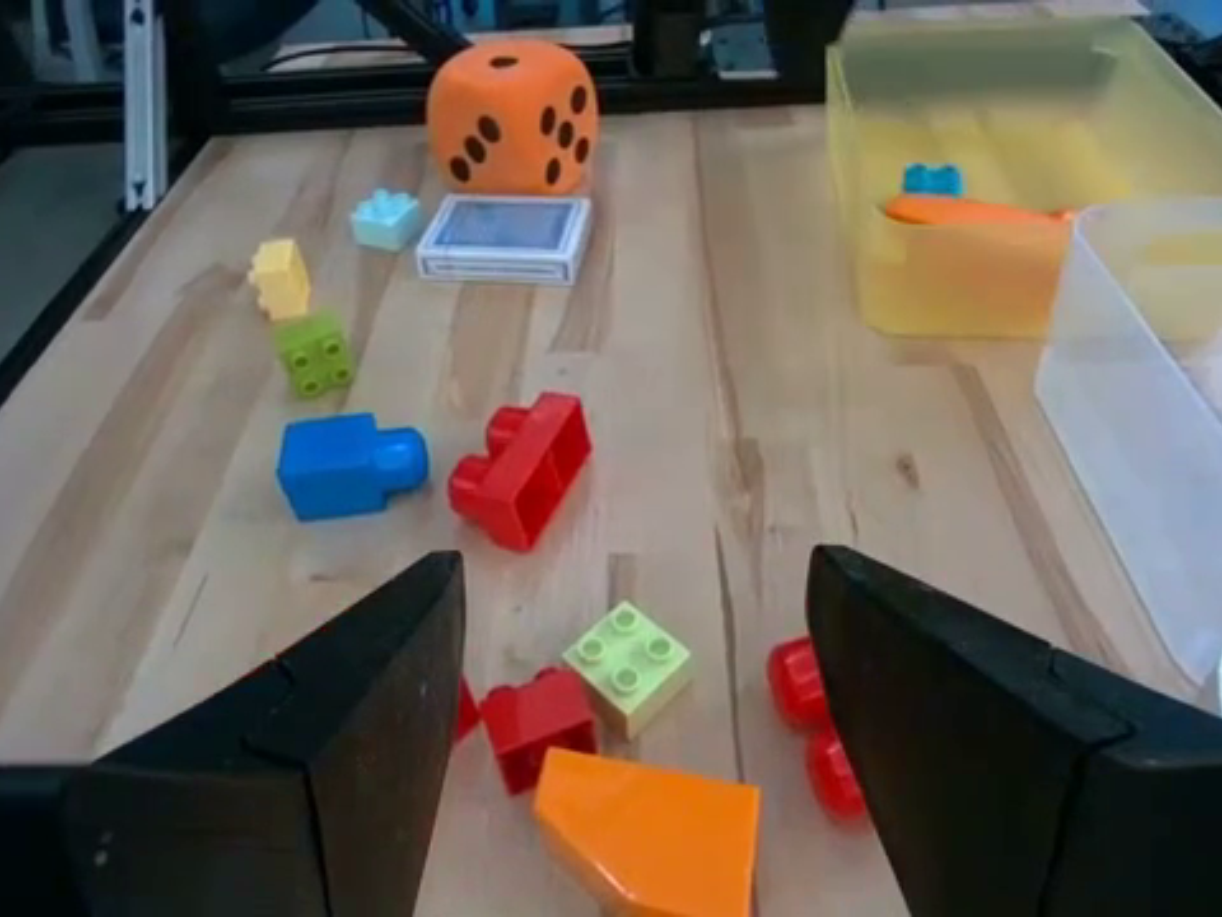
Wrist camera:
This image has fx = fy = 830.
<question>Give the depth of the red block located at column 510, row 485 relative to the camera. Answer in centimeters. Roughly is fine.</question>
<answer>around 32 cm</answer>
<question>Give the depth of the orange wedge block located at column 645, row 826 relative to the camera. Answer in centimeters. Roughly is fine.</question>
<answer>around 23 cm</answer>
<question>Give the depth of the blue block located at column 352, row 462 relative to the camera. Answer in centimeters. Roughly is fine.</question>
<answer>around 34 cm</answer>
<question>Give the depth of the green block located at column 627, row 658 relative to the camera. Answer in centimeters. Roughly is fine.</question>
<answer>around 28 cm</answer>
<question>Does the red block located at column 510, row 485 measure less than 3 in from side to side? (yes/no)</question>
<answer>yes</answer>
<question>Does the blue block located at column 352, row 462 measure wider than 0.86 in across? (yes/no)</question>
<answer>yes</answer>
